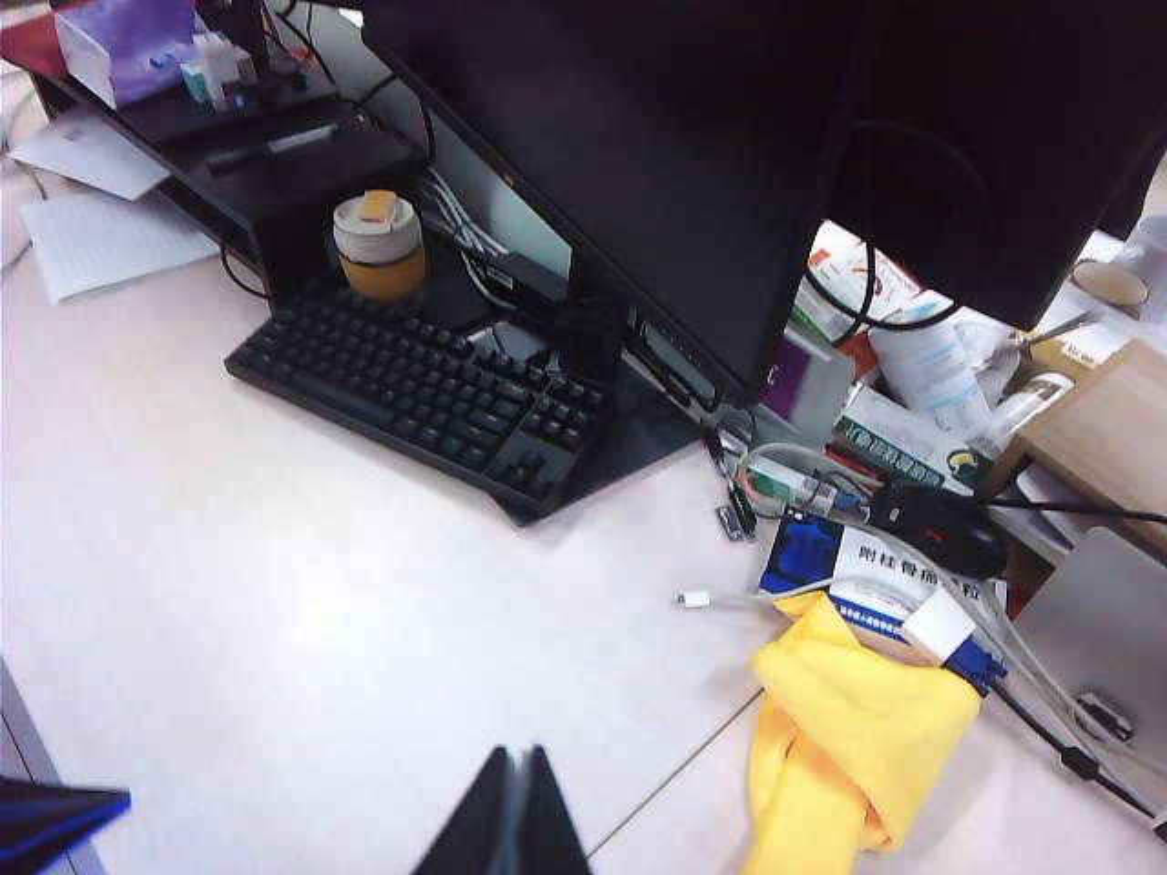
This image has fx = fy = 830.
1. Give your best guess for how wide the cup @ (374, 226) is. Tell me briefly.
80 millimetres
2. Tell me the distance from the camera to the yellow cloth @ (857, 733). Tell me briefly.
Looks like 560 millimetres.
